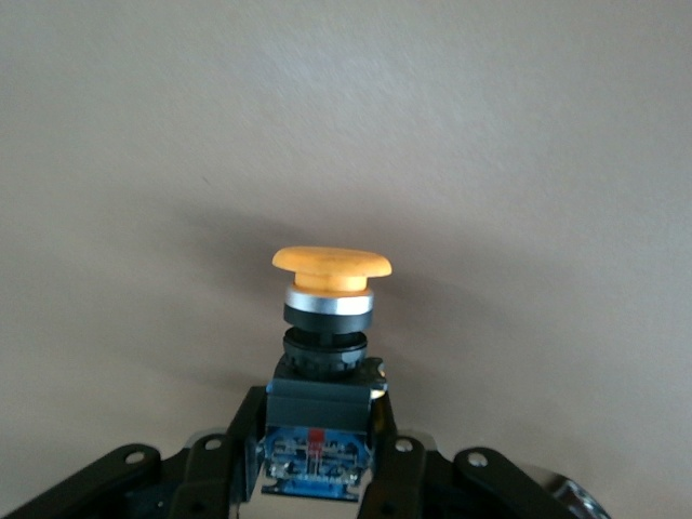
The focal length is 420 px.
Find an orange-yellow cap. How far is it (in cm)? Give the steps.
Pixel: (325, 269)
Edges: (289, 270), (390, 270)
Span in pixels = 390 - 289 = 101 px
Physical span ≈ 3.2 cm
Distance = focal length × physical span / span in pixels = 420 × 3.2 / 101 = 13.3 cm
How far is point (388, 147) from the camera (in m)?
0.166
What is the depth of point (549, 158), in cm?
16.3
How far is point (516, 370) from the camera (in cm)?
18.3
